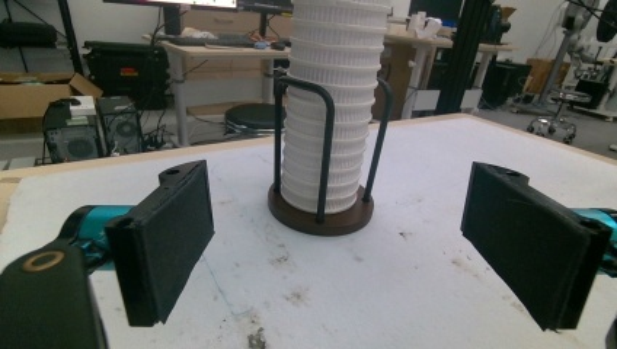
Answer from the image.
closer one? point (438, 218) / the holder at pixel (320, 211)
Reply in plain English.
Checking point (438, 218) against the holder at pixel (320, 211), the one with less depth is the holder at pixel (320, 211).
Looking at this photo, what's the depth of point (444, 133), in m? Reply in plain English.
The range from the camera to point (444, 133) is 0.597 m.
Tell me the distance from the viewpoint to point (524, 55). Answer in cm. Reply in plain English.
From the lens, point (524, 55) is about 458.2 cm away.
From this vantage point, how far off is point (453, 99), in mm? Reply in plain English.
Looking through the camera, point (453, 99) is about 1454 mm away.
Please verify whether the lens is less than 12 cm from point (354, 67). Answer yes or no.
no
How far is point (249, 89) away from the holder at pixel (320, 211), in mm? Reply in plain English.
The straight-line distance between point (249, 89) and the holder at pixel (320, 211) is 1833 mm.
